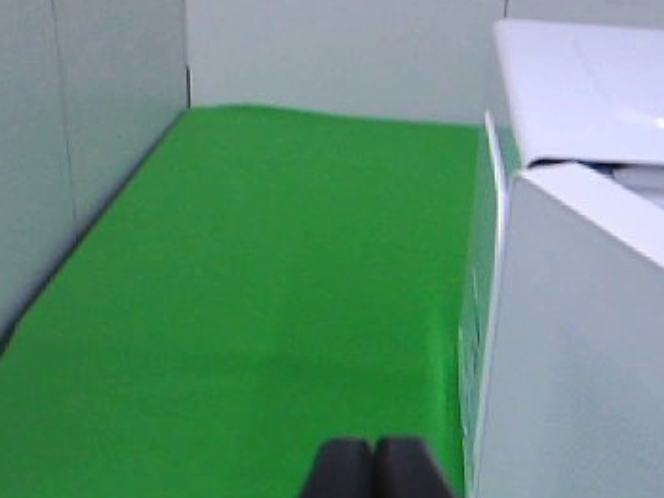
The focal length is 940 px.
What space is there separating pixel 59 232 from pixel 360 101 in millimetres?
396

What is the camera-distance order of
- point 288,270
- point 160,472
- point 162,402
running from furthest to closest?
point 288,270
point 162,402
point 160,472

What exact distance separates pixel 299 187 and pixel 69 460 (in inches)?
18.13

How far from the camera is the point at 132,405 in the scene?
25.68 inches

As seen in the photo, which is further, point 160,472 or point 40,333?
point 40,333

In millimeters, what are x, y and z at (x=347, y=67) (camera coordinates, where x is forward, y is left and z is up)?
(1041, -17, 201)

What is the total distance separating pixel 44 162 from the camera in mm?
759

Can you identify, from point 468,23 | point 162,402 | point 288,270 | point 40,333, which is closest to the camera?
point 162,402

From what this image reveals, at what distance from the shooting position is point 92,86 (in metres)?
0.835

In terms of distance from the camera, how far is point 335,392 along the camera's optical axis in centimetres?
65.6

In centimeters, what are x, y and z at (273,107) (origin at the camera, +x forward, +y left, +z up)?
(113.1, 7.0, 17.0)

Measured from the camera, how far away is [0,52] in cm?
68.5

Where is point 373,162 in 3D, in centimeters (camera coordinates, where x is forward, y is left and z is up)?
(105.7, -4.7, 9.8)

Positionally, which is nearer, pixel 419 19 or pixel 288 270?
pixel 288 270

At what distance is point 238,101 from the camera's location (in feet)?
3.533

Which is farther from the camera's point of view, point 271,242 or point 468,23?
point 468,23

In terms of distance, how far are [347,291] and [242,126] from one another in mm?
446

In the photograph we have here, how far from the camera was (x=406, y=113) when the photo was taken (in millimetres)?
1049

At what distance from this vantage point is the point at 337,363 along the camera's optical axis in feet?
2.260

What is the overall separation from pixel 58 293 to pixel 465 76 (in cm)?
49.2

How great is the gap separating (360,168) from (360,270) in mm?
239

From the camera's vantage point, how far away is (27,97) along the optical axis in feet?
2.385

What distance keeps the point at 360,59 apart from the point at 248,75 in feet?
0.425
